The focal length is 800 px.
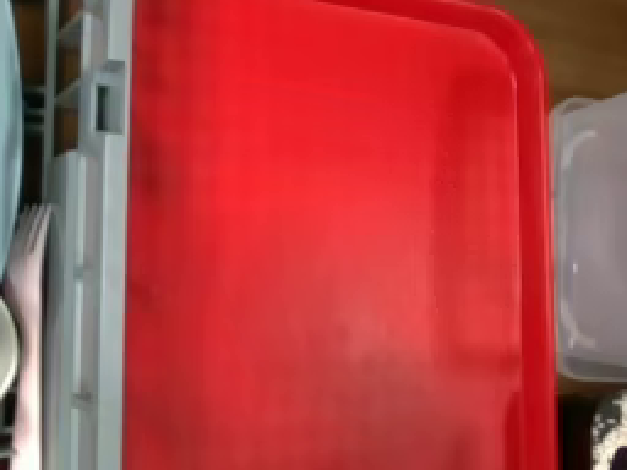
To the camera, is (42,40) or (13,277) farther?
(42,40)

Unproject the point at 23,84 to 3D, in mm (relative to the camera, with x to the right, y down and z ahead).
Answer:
(-141, -73, 370)

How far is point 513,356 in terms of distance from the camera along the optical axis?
20.26 inches

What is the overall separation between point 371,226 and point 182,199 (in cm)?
11.7

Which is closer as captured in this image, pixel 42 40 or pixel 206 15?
pixel 42 40

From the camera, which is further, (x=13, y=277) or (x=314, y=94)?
(x=314, y=94)

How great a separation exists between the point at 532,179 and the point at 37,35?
0.316 metres

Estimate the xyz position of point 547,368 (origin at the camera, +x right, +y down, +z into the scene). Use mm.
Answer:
(142, 82, 511)

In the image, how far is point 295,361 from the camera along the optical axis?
439mm

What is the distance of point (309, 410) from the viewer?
442mm

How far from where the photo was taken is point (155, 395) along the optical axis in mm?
398

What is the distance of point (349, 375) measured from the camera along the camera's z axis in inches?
17.92

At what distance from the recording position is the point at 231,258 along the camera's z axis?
42.3cm

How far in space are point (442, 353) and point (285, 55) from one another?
199mm

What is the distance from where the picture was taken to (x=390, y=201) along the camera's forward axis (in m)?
0.476

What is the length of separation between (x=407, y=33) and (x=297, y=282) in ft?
0.555

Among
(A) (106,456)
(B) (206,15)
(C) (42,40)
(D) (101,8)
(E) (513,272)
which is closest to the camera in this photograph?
(A) (106,456)

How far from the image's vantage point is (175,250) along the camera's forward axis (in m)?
0.407

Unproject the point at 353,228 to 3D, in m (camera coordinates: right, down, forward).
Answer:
(0.021, -0.004, 0.462)

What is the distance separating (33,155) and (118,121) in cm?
9.0

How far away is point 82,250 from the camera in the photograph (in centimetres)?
31.9

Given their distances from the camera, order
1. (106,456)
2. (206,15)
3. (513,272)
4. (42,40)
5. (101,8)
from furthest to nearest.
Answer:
(513,272), (206,15), (42,40), (101,8), (106,456)

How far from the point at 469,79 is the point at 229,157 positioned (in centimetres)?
17.5
